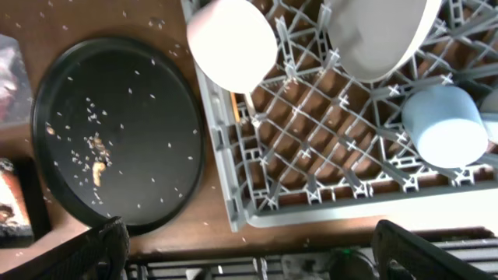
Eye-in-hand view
Distance from the jaw tips to the white cup at pixel [445, 129] along the approach axis?
16.9 cm ahead.
How far to the side of the end effector does the white cup at pixel [445, 129] lie?
My estimate is 20.4 cm to the right.
